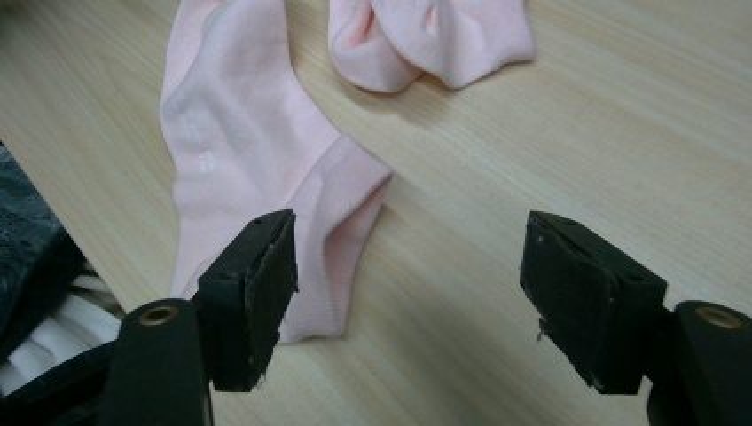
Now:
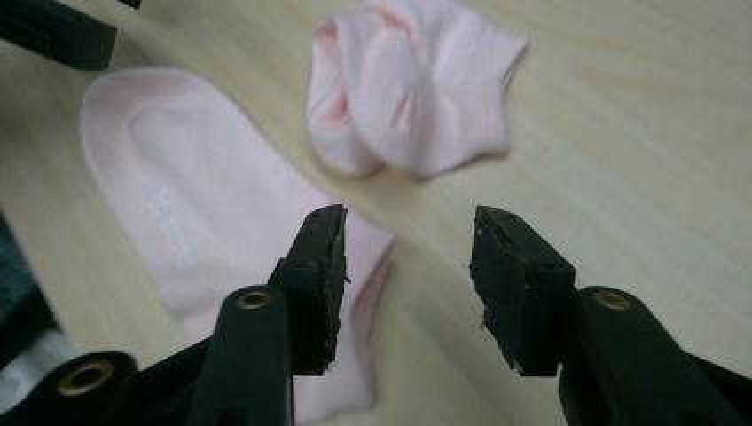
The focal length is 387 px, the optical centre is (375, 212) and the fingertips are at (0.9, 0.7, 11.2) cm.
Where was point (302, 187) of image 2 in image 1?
[320, 124]
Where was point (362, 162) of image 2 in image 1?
[394, 76]
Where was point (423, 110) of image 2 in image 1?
[447, 20]
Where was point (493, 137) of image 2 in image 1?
[520, 43]
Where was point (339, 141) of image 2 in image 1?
[367, 57]
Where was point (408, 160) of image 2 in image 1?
[439, 66]
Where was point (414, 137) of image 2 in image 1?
[443, 43]
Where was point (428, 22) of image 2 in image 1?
out of view
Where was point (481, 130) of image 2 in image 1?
[507, 37]
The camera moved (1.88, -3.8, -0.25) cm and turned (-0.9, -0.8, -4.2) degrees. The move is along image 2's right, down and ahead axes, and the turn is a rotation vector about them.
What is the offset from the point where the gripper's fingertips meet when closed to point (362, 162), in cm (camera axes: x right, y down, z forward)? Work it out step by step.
Match in image 1: (394, 76)
Lens distortion: small
With the camera's turn undone = (394, 76) rotated by (0.9, 0.8, 4.2) degrees = (410, 71)
Parallax in y = 71 - 162 = -91 px
Pixels from centre = 71 - 212 = -141 px
Depth = (focal length * move down - pixels from centre * move ahead) / parallax = (387 * (-3.8) - (-141) * (-0.25)) / (-91) = (-1470.6 - 35.25) / (-91) = -1505.85 / (-91) = 16.5 cm
Right of the camera = (x - centre x) * depth / focal length = (362 - 375) * 16.5 / 387 = -0.6 cm
Down from the camera = (y - centre y) * depth / focal length = (162 - 212) * 16.5 / 387 = -2.1 cm
From the fingertips = (right, down, depth) - fingertips = (-0.6, -2.1, 16.5) - (0.9, 0.7, 11.2) = (-1.5, -2.8, 5.3) cm
Is that point where the fingertips would close? no
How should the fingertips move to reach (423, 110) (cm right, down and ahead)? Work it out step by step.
Match in image 1: (447, 20)
Lens distortion: small
With the camera's turn undone = (447, 20) rotated by (0.9, 0.8, 4.2) degrees = (467, 18)
Parallax in y = 18 - 110 = -92 px
Pixels from centre = 18 - 212 = -194 px
Depth = (focal length * move down - pixels from centre * move ahead) / parallax = (387 * (-3.8) - (-194) * (-0.25)) / (-92) = (-1470.6 - 48.5) / (-92) = -1519.1 / (-92) = 16.5 cm
Right of the camera = (x - centre x) * depth / focal length = (423 - 375) * 16.5 / 387 = 2.0 cm
Down from the camera = (y - centre y) * depth / focal length = (110 - 212) * 16.5 / 387 = -4.3 cm
From the fingertips = (right, down, depth) - fingertips = (2.0, -4.3, 16.5) - (0.9, 0.7, 11.2) = (1.1, -5.0, 5.3) cm
Is that point where the fingertips would close? no
